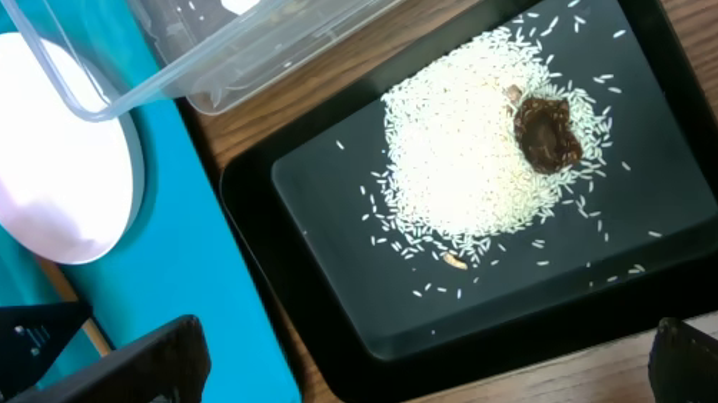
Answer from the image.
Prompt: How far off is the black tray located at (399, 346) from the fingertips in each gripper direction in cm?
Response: left 2.0 cm, down 18.0 cm, forward 17.8 cm

